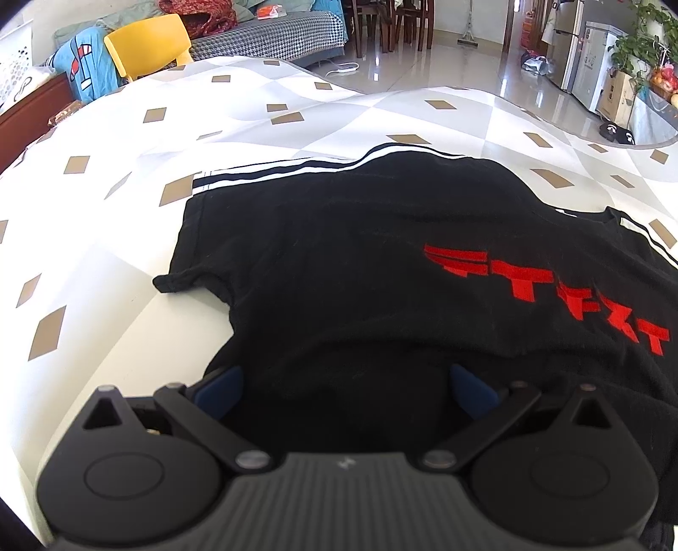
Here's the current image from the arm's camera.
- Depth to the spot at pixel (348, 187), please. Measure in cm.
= 22.4
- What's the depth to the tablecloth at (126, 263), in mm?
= 212
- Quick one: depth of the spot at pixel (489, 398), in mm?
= 97
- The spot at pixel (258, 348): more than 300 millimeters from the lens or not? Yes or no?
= no
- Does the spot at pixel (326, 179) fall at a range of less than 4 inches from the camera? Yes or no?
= no
